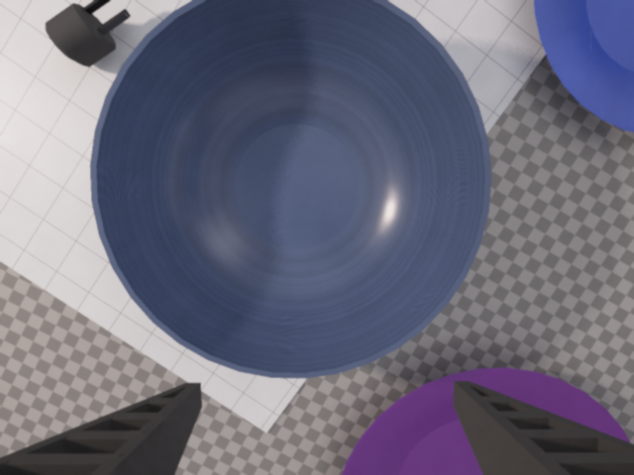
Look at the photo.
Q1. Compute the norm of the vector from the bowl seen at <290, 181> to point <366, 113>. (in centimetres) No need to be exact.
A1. 6

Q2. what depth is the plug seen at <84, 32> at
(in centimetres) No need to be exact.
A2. 22

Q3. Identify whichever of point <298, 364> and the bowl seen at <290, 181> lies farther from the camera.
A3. bowl seen at <290, 181>

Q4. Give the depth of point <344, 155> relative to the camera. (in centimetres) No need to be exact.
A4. 26

